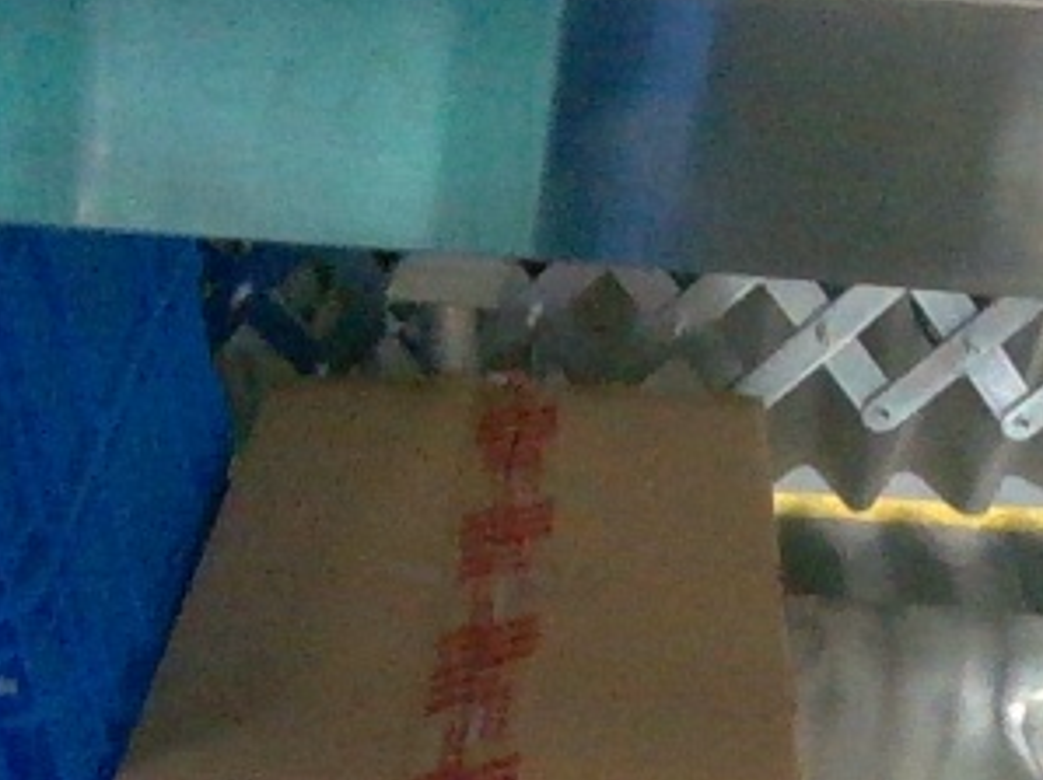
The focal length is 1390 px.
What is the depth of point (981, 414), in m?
1.180
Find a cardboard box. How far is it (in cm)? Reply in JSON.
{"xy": [481, 613], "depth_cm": 86.8}
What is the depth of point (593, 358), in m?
1.085
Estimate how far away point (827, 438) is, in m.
1.150
